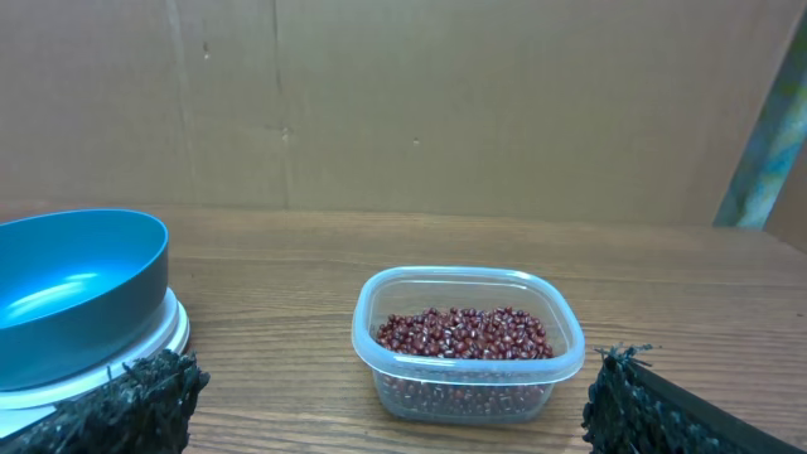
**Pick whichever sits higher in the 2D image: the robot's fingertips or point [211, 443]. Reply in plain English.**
The robot's fingertips are higher in the 2D image.

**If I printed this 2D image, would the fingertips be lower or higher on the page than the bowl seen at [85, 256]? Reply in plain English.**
In the 2D image, the fingertips appear lower than the bowl seen at [85, 256].

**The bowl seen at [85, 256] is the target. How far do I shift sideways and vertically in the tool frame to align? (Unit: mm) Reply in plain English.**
In the gripper's frame, pointing the fingers straight at the bowl seen at [85, 256] calls for a shift of 285 mm to the left and 106 mm down.

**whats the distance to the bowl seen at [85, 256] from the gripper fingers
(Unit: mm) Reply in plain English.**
Straight-line range from the fingertips to the bowl seen at [85, 256]: 391 mm.

